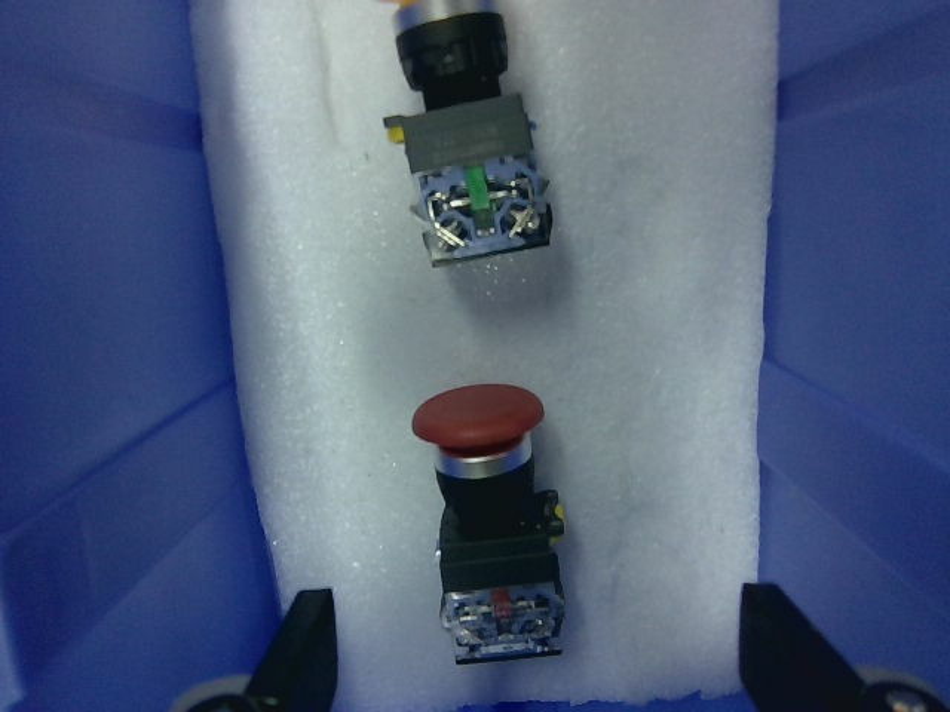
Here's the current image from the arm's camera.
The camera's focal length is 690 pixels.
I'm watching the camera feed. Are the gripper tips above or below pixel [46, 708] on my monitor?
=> above
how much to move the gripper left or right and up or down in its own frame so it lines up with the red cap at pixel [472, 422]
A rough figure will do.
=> left 0.01 metres, up 0.04 metres
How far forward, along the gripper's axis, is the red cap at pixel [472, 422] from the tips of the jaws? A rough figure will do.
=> ~0.03 metres
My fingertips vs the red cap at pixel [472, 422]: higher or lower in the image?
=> lower
